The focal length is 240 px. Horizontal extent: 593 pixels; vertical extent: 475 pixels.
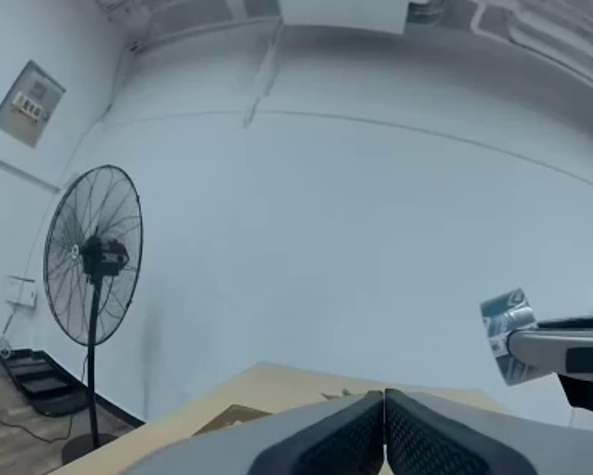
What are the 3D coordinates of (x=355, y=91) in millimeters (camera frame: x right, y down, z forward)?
(323, -936, 1420)

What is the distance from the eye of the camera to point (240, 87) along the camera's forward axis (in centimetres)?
164.7

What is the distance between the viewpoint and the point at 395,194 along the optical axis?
45.70 inches

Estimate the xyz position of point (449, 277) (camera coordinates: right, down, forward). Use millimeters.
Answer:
(721, 181, 977)

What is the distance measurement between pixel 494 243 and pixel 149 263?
1.94 metres

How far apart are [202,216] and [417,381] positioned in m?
1.42

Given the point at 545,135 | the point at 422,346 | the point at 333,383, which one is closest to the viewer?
the point at 333,383

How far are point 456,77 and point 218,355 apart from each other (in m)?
2.27

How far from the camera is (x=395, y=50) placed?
1477 mm

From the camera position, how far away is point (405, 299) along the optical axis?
100.7 centimetres

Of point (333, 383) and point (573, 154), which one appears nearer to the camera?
point (333, 383)

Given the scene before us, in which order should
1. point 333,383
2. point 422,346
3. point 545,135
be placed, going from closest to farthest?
point 333,383 → point 422,346 → point 545,135

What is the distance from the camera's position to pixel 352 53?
1541 millimetres

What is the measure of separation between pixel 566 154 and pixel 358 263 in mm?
1654

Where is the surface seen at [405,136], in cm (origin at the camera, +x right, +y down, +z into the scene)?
(58.2, -59.5, 124.5)

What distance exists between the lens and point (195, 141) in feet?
5.21

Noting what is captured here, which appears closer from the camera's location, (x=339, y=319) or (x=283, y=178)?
(x=339, y=319)

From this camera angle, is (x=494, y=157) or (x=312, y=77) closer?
(x=494, y=157)

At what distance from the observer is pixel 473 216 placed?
3.356 feet

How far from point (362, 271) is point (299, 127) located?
0.92 meters

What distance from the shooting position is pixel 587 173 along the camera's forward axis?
0.88m

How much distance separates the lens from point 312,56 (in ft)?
5.28

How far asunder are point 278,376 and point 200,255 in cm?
78.5
